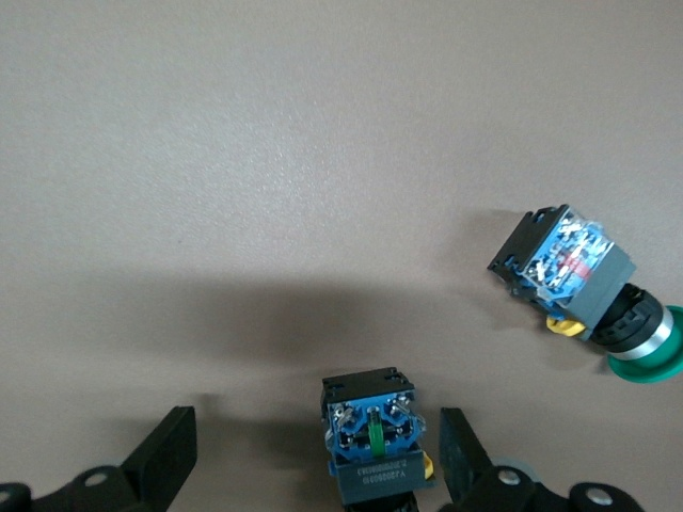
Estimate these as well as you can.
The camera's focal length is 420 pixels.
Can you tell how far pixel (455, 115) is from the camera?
roughly 0.172 meters

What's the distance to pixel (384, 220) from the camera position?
roughly 0.171 meters

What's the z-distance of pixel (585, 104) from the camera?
roughly 0.180 meters

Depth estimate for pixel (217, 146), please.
roughly 0.160 meters

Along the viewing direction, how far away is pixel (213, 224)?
roughly 0.162 meters

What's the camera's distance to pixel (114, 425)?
roughly 0.159 meters

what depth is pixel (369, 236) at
roughly 0.171 meters

